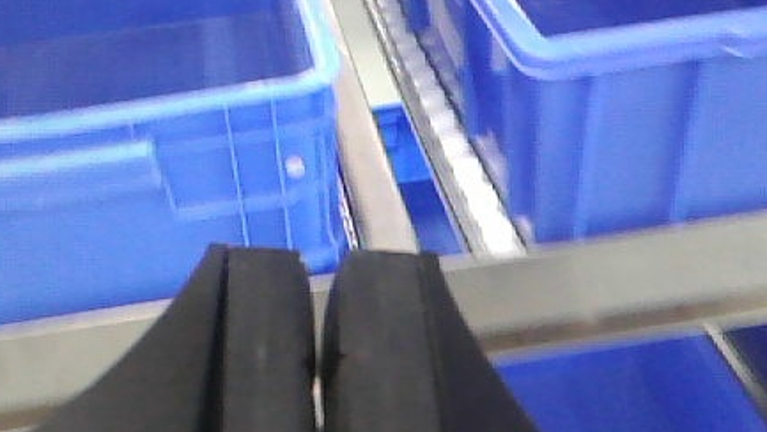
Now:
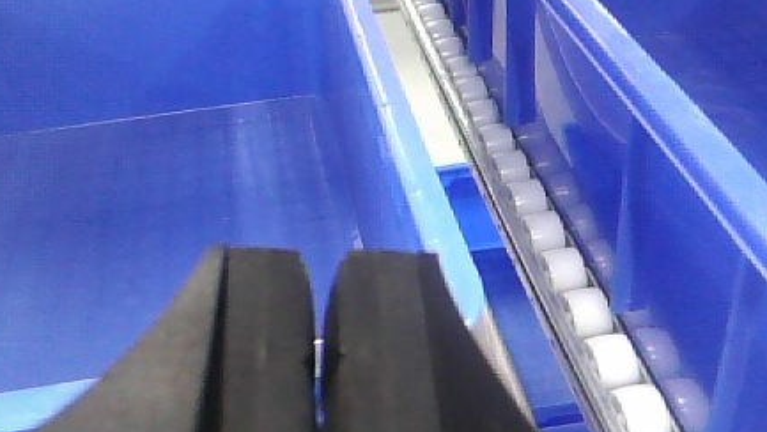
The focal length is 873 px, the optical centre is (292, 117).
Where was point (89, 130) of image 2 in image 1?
[91, 39]
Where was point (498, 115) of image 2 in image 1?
[407, 28]
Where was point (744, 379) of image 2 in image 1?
[518, 141]
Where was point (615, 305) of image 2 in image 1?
[469, 135]
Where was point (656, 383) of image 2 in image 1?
[491, 181]
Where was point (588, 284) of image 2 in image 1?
[458, 130]
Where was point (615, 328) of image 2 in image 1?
[470, 154]
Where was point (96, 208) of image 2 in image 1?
[98, 90]
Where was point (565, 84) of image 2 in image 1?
out of view
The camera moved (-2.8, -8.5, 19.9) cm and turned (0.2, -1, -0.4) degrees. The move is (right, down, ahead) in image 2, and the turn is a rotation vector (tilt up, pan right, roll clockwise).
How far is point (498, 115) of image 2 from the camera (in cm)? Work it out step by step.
Match in image 1: (407, 28)
Lens distortion: small
Without the rotation = (407, 28) rotated by (-0.2, 1, 0.4) degrees = (423, 32)
Parallax in y = 32 - 115 = -83 px
Pixels from centre = 32 - 117 = -85 px
Depth = (focal length * move down - pixels from centre * move ahead) / parallax = (873 * (-8.5) - (-85) * 19.9) / (-83) = (-7420.5 - (-1691.5)) / (-83) = -5729 / (-83) = 69.0 cm
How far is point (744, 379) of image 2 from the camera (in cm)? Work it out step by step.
Match in image 1: (518, 141)
Lens distortion: small
Without the rotation = (518, 141) rotated by (-0.2, 1, 0.4) degrees = (534, 146)
Parallax in y = 146 - 379 = -233 px
Pixels from centre = 146 - 117 = 29 px
Depth = (focal length * move down - pixels from centre * move ahead) / parallax = (873 * (-8.5) - 29 * 19.9) / (-233) = (-7420.5 - 577.1) / (-233) = -7997.6 / (-233) = 34.3 cm
